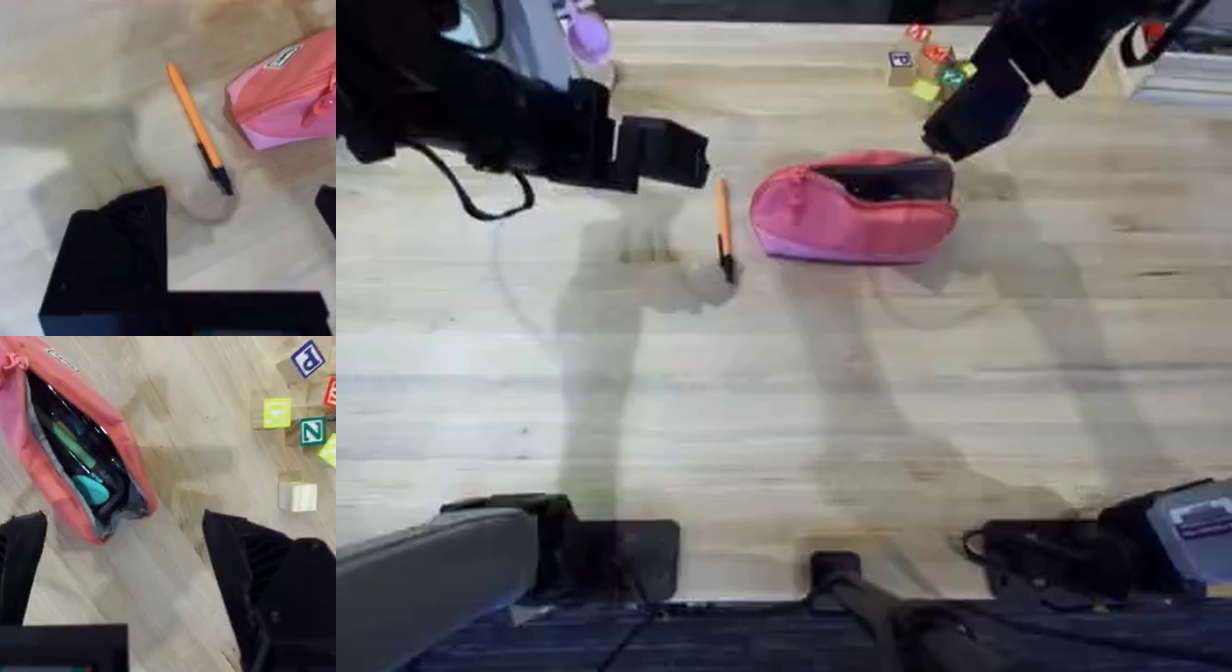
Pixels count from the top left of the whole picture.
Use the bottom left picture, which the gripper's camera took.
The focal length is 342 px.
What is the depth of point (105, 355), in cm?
36.7
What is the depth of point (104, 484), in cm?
35.2
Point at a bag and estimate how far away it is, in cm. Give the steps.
Pixel: (11, 412)
Endpoints: (20, 459), (104, 399)
Size in pixels = √((104 − 20)² + (459 − 399)²) = 103 px
True size ≈ 9.1 cm
Distance from the camera = focal length × true size / size in pixels = 342 × 9.1 / 103 = 30.2 cm
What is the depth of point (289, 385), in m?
0.387
